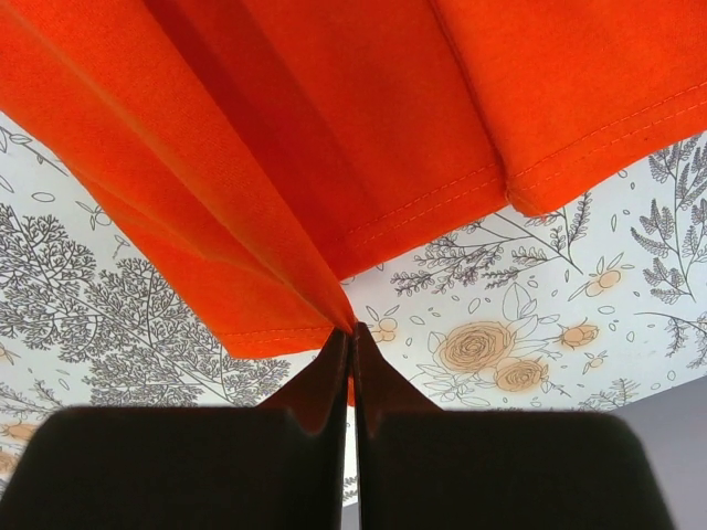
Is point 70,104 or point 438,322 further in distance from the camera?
point 438,322

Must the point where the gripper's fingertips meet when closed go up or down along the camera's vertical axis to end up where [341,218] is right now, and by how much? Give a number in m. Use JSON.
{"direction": "up", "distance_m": 0.039}

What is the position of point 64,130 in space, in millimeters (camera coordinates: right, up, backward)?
(-90, 43, -134)

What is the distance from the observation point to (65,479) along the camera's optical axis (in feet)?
0.10

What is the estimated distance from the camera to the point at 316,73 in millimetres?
135

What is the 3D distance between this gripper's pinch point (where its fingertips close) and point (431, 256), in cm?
5.7

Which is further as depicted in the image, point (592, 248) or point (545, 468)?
point (592, 248)

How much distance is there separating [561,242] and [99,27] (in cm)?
18.1

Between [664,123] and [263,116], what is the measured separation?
0.444ft

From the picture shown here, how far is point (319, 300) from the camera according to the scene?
13.8 cm

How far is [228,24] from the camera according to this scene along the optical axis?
12.5 cm

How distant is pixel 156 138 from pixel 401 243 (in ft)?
0.32

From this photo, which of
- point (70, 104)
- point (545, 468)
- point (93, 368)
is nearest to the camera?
point (545, 468)

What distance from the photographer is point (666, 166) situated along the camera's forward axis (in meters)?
0.17

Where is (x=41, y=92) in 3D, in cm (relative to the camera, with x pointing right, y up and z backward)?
(-9.2, 5.3, -12.7)

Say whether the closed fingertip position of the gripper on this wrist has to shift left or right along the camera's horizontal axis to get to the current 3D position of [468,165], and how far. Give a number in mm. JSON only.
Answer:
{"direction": "right", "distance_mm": 43}

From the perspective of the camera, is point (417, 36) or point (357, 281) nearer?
point (417, 36)

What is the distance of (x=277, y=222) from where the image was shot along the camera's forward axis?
0.13 metres

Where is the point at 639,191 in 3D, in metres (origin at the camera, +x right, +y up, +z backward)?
(0.116, 0.032, -0.175)

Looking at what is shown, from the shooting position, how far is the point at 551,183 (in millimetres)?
151

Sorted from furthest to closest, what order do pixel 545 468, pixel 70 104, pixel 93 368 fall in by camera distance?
pixel 93 368 → pixel 70 104 → pixel 545 468

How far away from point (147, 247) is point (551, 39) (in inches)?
6.17

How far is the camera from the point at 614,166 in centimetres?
15.3

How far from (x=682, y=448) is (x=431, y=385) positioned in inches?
6.72

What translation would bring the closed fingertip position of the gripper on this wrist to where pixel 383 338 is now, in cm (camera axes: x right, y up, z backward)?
(1.6, -1.5, -6.7)

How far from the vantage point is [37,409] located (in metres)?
0.23
